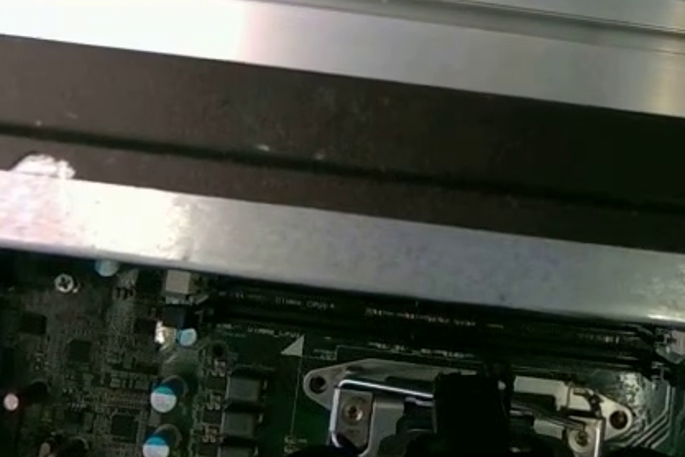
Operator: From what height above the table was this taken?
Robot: ~22.9 centimeters
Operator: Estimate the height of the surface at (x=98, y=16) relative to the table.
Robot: ~0.0 centimeters
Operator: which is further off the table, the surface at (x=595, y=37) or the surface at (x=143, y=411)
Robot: The surface at (x=143, y=411)
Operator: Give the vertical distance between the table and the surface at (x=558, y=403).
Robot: ~2.7 centimeters
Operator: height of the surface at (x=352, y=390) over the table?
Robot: ~2.7 centimeters
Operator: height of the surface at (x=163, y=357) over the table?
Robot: ~2.2 centimeters
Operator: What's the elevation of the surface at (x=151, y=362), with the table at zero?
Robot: ~2.2 centimeters
